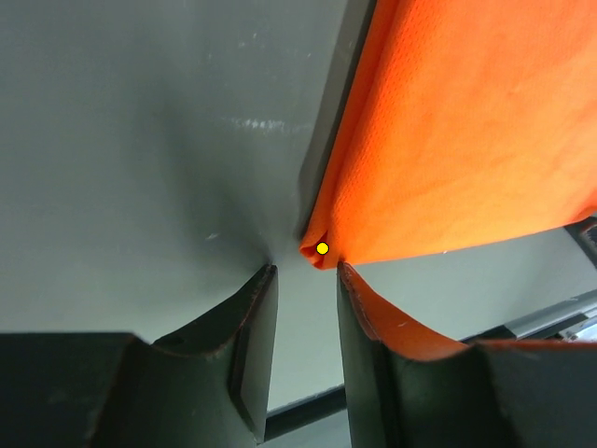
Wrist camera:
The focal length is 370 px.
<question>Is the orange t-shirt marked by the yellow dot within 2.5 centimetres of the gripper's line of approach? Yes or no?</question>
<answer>Yes</answer>
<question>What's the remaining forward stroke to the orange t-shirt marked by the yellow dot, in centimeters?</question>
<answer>0.5 centimetres</answer>
